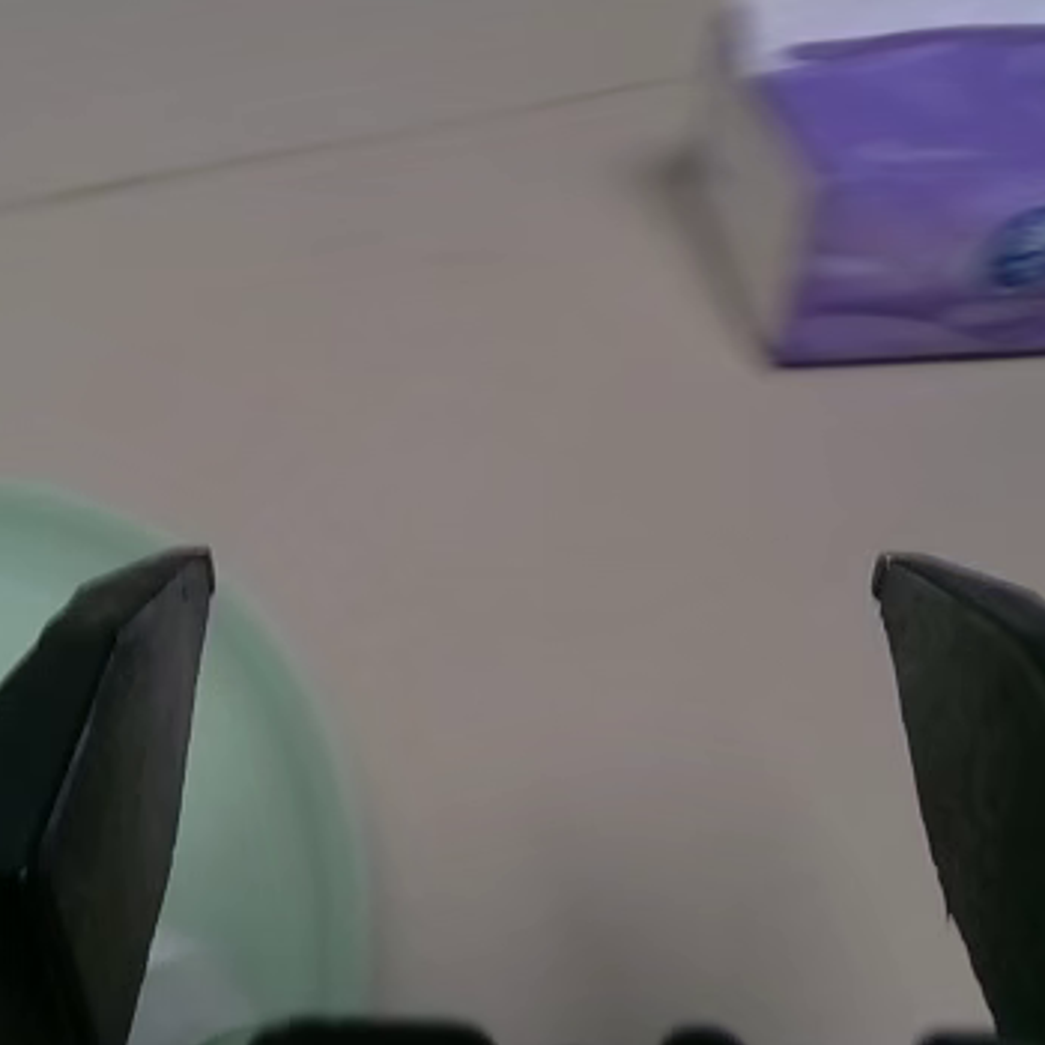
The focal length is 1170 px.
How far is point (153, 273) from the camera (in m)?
0.342
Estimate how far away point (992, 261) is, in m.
0.281
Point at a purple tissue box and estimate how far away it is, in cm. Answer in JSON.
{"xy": [1013, 189], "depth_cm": 27.3}
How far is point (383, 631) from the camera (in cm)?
24.8
